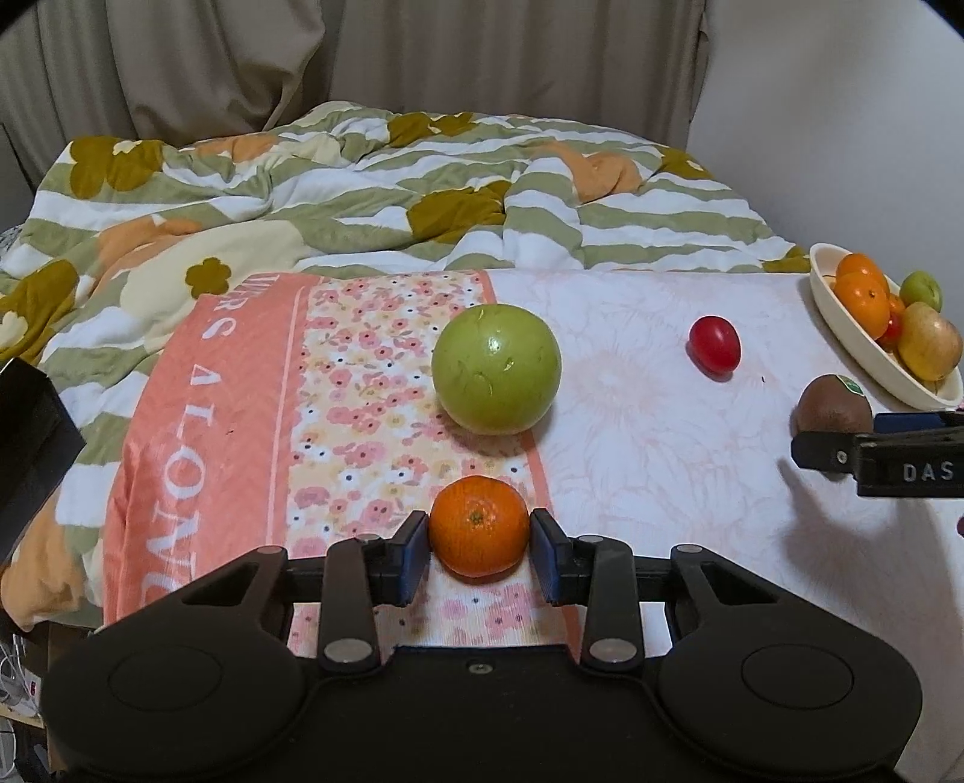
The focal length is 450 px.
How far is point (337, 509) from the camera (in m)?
0.174
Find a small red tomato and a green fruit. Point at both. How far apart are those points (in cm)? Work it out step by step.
Small red tomato: at (714, 341), depth ≈ 22.6 cm
Green fruit: at (497, 360), depth ≈ 17.1 cm
Difference in the image plane ≈ 12.6 cm
Depth difference = 22.6 - 17.1 = 5.5 cm
Straight-line distance = √(difference in the image plane² + depth difference²) = √(12.6² + 5.5²) = 13.7 cm
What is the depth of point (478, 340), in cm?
17.2
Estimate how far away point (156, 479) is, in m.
0.160
